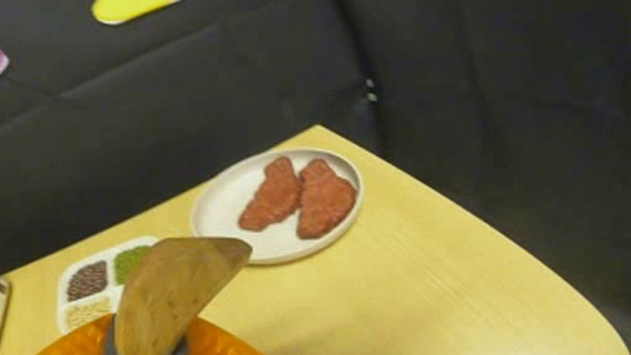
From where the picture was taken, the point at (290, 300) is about 314 mm away.
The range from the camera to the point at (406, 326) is 270 mm.
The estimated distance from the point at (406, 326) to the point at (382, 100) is 579 mm.
